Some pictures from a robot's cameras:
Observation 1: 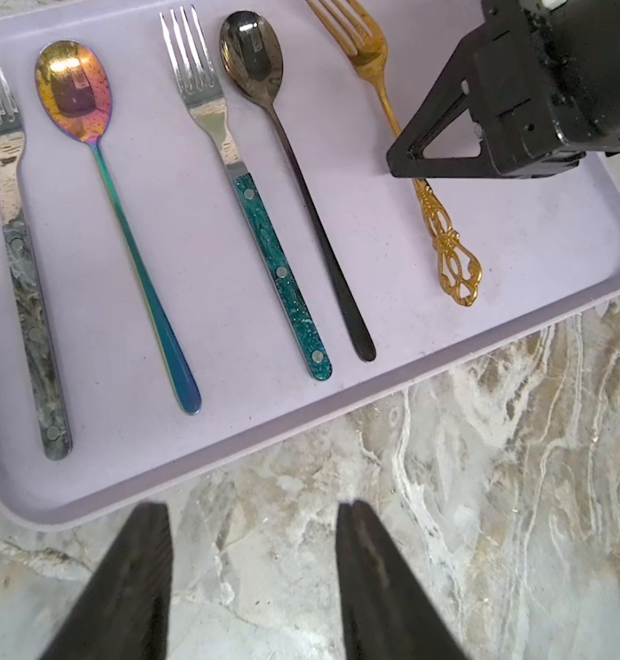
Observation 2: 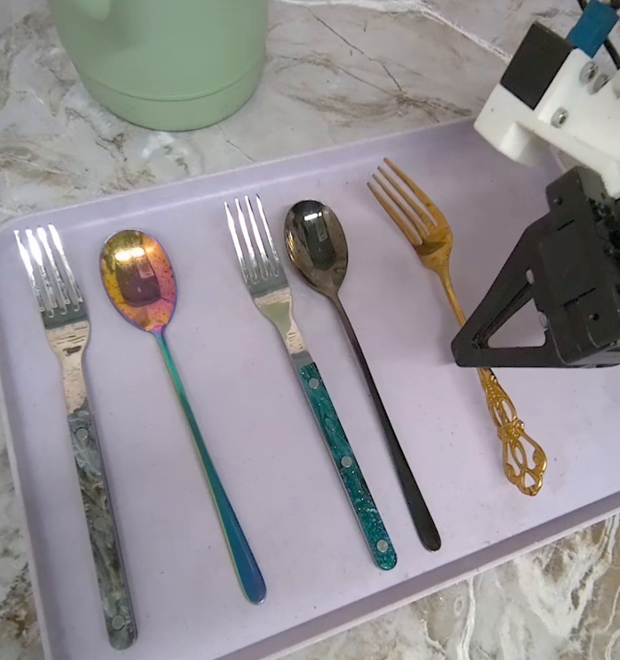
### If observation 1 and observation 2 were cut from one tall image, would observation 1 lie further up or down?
down

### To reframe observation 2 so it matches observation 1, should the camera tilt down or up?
down

